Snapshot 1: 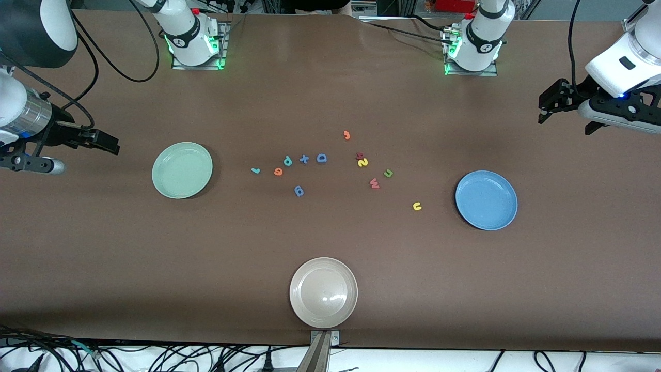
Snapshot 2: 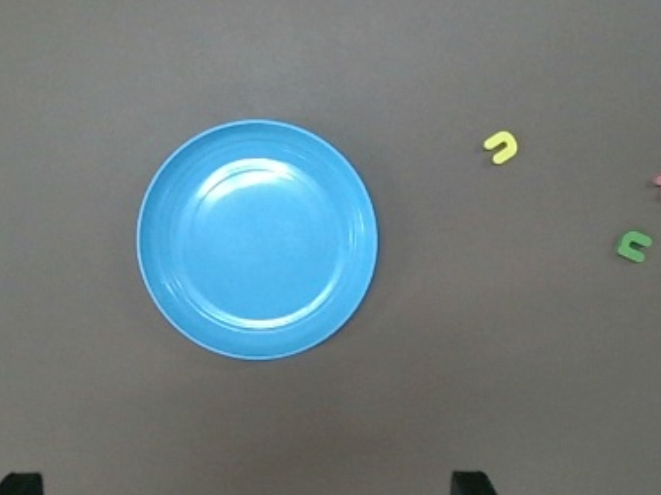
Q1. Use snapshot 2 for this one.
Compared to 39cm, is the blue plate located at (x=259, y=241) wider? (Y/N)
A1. N

